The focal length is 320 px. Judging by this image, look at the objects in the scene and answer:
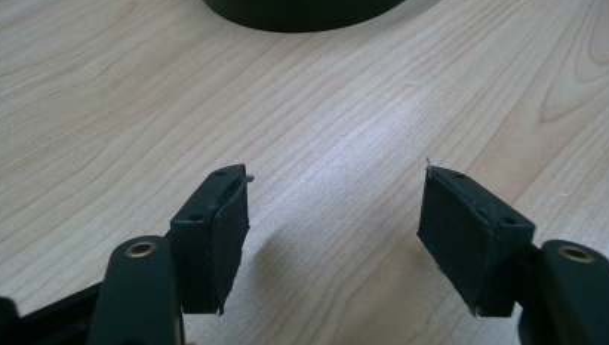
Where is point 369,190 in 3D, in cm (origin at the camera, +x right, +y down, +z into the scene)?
(2.5, 0.7, 12.3)

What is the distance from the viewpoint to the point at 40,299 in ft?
0.371

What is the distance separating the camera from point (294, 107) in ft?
0.480

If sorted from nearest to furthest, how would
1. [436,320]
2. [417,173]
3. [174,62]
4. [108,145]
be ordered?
[436,320] → [417,173] → [108,145] → [174,62]

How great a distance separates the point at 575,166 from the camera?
4.72 inches

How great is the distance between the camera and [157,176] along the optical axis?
13.4 centimetres

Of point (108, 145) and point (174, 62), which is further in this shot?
point (174, 62)

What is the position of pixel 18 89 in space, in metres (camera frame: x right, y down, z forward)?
(-0.152, -0.044, 0.169)

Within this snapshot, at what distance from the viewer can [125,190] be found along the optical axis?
0.132 metres

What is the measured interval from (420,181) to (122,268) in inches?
3.98

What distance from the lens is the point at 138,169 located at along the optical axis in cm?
13.7

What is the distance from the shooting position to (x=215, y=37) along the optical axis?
176 mm

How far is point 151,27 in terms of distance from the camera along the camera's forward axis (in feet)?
0.610

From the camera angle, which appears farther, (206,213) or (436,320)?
(436,320)

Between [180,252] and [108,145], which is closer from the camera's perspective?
[180,252]

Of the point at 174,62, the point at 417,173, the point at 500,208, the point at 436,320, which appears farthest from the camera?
the point at 174,62

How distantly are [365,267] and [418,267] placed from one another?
1.8cm

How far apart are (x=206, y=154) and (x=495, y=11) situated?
164 millimetres

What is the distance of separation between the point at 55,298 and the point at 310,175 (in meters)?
0.101

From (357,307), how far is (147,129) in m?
0.118

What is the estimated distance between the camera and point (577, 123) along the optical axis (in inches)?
5.08

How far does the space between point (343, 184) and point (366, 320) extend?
0.159 ft

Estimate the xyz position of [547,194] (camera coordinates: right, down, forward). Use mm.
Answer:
(88, 8, 116)
